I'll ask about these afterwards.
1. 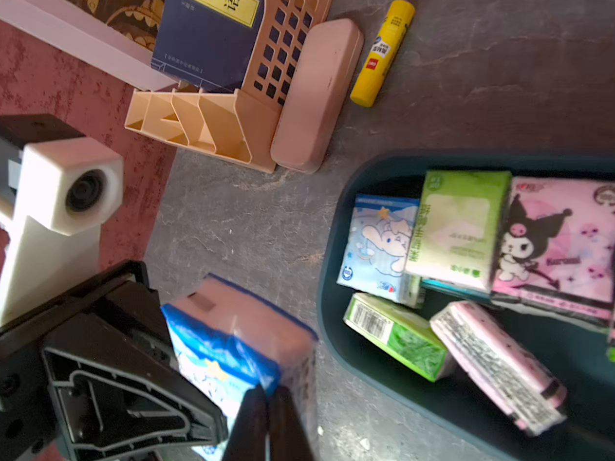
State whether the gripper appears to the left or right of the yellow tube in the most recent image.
Left.
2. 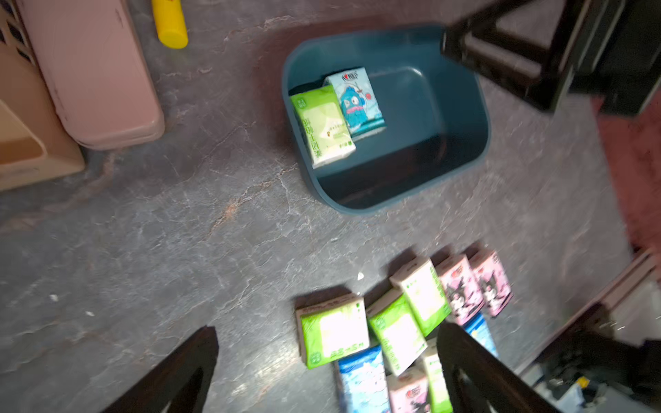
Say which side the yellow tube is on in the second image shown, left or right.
Left.
